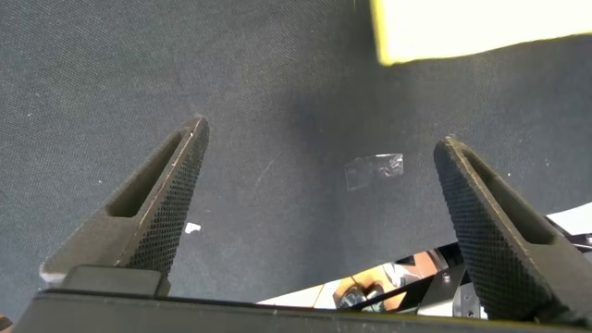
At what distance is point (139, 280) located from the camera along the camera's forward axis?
6.1cm

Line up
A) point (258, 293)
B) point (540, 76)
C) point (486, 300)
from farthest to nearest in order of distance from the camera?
point (258, 293) > point (540, 76) > point (486, 300)

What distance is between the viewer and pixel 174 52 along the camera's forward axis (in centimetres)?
21.8

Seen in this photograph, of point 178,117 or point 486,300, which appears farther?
point 178,117

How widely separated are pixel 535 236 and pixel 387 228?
26.1 cm

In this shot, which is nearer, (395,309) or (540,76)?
(540,76)

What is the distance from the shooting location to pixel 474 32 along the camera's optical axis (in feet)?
0.775

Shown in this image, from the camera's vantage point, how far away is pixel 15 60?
0.206 m

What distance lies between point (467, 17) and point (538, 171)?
20.4 centimetres

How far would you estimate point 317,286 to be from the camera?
365 mm

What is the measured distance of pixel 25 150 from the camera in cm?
23.7

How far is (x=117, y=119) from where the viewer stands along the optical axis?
23.5 centimetres

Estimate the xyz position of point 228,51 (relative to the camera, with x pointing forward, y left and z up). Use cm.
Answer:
(22.3, 4.6, 8.5)

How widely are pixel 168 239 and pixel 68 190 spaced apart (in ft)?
0.755

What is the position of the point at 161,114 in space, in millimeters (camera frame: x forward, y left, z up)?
(238, 103, 41)

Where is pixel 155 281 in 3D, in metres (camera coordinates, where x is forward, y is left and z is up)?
(0.061, 0.028, -0.024)

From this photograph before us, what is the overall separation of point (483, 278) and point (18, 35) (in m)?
0.292

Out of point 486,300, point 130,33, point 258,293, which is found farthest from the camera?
point 258,293

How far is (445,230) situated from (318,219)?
158mm

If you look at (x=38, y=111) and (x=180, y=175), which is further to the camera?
(x=38, y=111)

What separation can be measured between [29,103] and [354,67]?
25.0 cm

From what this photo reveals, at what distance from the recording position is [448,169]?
0.360 feet

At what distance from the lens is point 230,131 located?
253 mm
